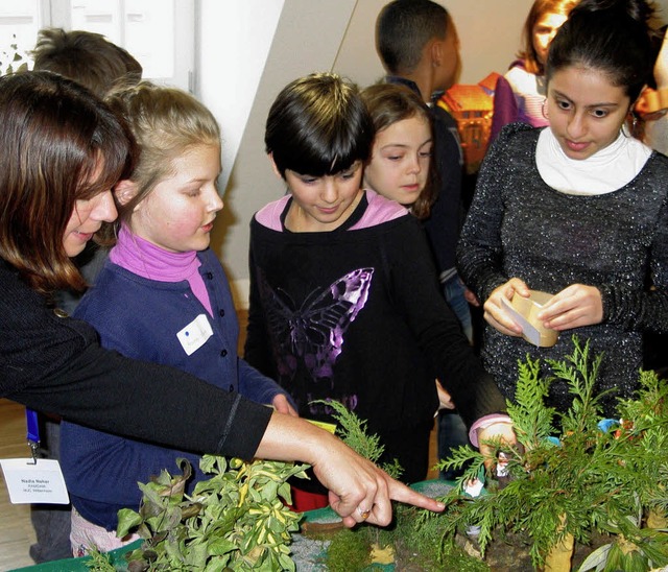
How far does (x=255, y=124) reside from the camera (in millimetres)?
4199

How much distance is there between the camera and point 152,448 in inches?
59.9

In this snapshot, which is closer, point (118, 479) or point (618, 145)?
point (118, 479)

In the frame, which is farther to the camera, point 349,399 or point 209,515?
point 349,399

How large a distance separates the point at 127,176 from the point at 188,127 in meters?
0.16

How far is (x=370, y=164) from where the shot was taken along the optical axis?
2.35 meters

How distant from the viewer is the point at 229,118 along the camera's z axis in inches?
169

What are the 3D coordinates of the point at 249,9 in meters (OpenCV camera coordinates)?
(-0.40, -1.33, 4.00)

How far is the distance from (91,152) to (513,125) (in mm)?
1077

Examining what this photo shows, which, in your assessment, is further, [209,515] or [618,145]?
[618,145]

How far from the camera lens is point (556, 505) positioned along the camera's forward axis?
1108mm

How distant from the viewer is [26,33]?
407 cm

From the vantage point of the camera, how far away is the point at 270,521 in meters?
1.16

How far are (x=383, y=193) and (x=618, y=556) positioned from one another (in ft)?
4.64

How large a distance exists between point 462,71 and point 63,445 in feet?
12.4

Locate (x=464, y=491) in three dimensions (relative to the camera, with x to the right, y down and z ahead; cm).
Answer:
(22, 35, 140)

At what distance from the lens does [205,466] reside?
49.2 inches

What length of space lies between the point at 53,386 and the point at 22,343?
75 mm

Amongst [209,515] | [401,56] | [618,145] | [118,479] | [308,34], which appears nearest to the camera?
[209,515]

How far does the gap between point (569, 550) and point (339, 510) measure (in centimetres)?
34

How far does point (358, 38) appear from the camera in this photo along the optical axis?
4344mm

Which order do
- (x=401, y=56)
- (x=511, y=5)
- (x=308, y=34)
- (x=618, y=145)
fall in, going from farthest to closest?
(x=511, y=5)
(x=308, y=34)
(x=401, y=56)
(x=618, y=145)

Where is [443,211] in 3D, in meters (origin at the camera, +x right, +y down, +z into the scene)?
(0.36, -0.24, 2.72)
